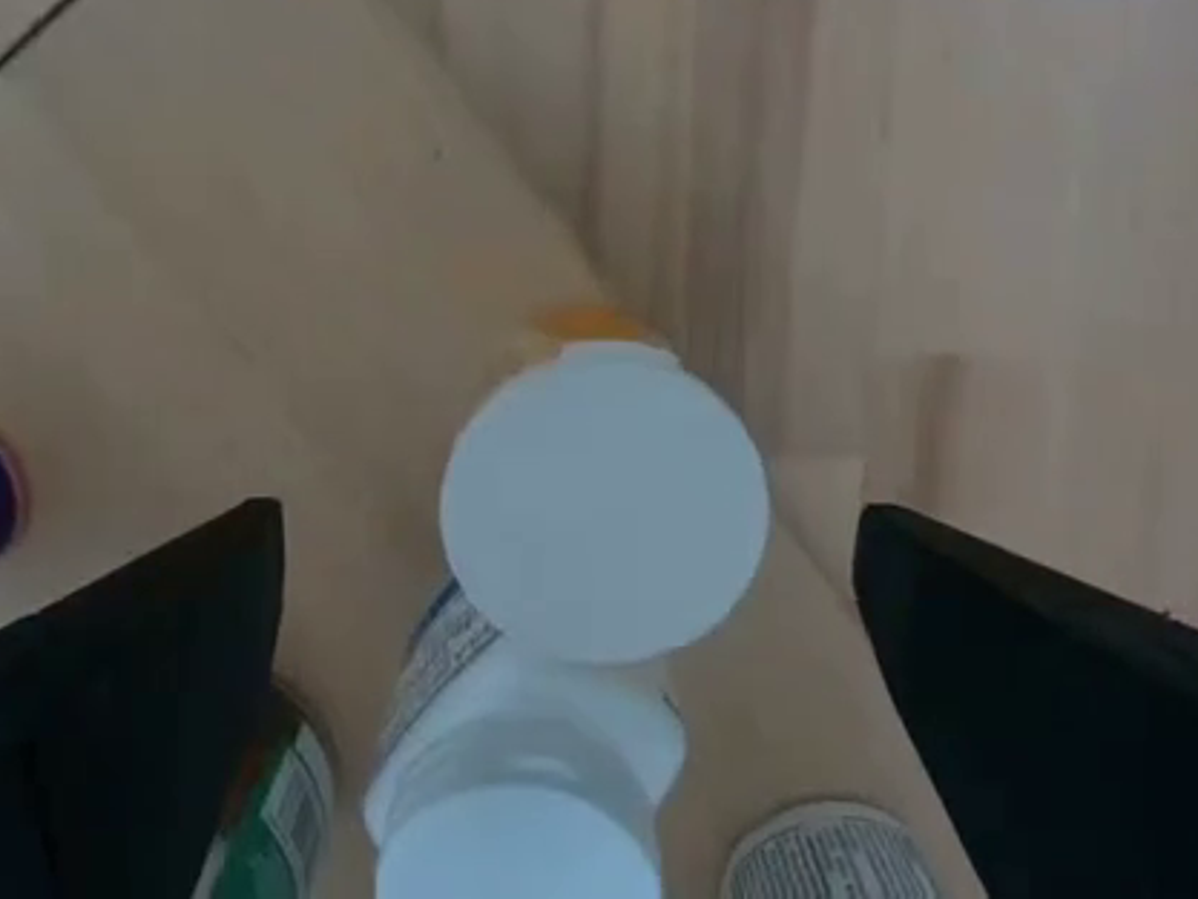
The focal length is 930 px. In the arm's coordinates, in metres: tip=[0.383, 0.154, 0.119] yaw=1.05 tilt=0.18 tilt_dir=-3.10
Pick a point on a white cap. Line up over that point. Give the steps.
White cap: pixel (604, 483)
Going straight down, the gripper lands at: (594, 507)
Error right in the image: about 0.001 m
Error up in the image: about 0.004 m
Image right, in the arm's axes = (cos(yaw), sin(yaw)) = (cos(1.05), sin(1.05)) = (0.498, 0.867)
Image up, in the arm's axes = (-sin(yaw), cos(yaw)) = (-0.867, 0.498)
Move = error right * image right + error up * image up = 0.001 * (0.498, 0.867) + 0.004 * (-0.867, 0.498) = (-0.003, 0.003) m
Goal = tip + move = (0.383, 0.154) + (-0.003, 0.003) = (0.380, 0.157) m
Distance to move = sqrt((-0.003)^2 + 0.003^2) = 0.004 m
Lined up to begin with (within 0.02 m)? 0.004 < 0.02, so yes
